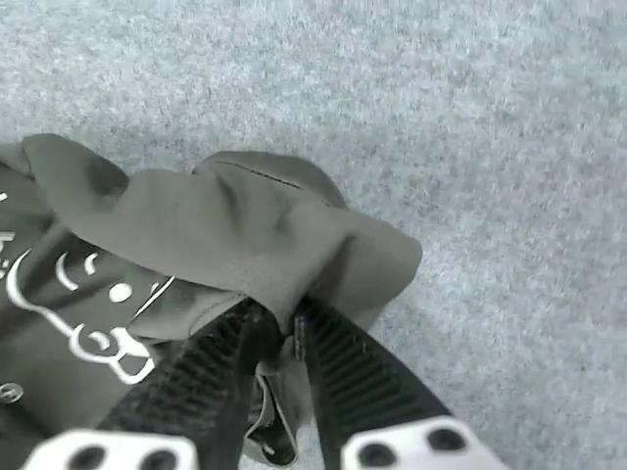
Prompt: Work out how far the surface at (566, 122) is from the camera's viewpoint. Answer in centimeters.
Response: 24.7 centimeters

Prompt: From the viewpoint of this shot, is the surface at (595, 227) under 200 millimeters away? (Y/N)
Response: N

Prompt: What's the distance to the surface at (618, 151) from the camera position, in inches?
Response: 9.8 inches

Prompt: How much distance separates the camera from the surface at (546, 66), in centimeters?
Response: 24.4 centimeters

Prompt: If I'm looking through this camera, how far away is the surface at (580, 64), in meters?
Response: 0.247 meters

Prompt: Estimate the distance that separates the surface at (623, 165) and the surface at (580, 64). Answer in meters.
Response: 0.062 meters

